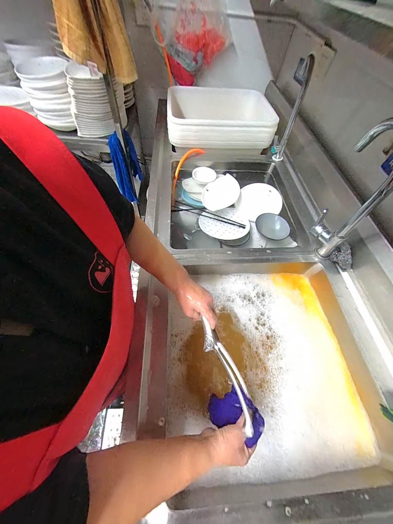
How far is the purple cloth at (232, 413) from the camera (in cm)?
40.3
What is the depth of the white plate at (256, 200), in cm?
81.2
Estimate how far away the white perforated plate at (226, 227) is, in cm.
74.4
